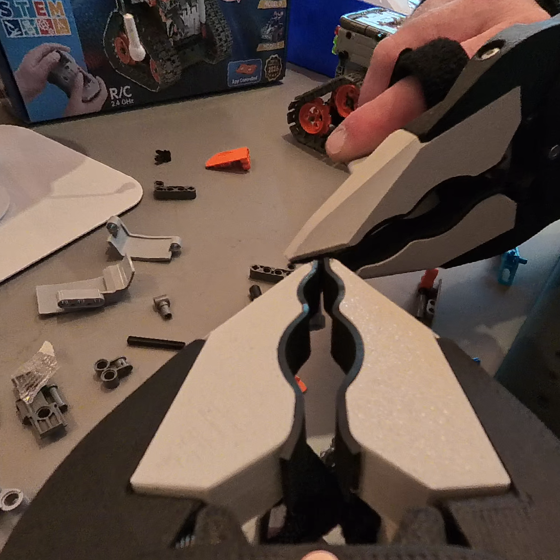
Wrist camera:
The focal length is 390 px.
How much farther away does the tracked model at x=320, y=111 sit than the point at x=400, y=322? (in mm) 322 millimeters
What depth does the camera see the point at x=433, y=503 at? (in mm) 57 millimeters
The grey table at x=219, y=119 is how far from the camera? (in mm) 455 millimeters
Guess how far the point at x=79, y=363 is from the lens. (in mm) 220 millimeters
